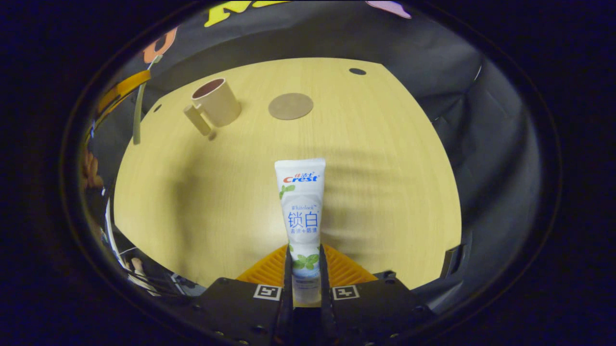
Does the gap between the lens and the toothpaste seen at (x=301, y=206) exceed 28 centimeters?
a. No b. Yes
a
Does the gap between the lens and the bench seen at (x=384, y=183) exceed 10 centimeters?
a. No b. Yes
b
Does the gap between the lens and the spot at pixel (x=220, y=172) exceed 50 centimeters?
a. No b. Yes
a
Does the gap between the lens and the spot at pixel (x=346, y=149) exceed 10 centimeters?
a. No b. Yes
b
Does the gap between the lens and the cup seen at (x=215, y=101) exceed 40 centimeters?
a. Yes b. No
b
